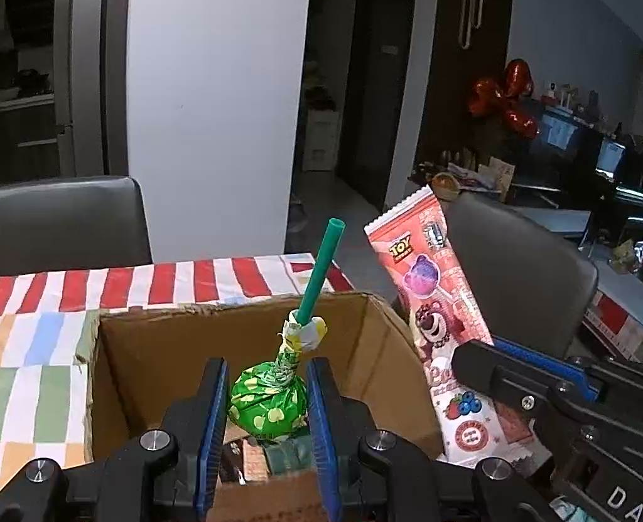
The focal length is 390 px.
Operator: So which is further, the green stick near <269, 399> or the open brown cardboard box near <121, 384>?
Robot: The open brown cardboard box.
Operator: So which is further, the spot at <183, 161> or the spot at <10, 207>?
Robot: The spot at <183, 161>.
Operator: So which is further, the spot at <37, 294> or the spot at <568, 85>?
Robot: The spot at <568, 85>.
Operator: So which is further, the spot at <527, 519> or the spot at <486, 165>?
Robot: The spot at <486, 165>.
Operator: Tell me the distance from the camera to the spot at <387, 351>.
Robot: 12.5 inches.
